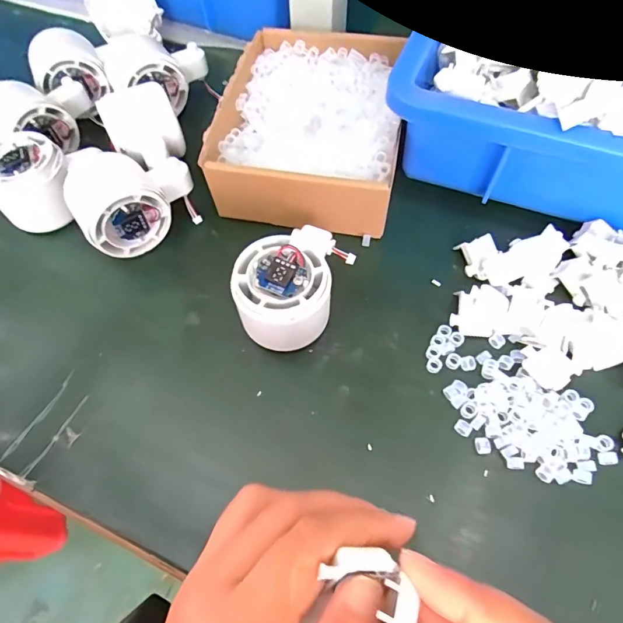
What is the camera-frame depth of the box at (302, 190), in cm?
34.4
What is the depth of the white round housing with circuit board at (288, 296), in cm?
27.2
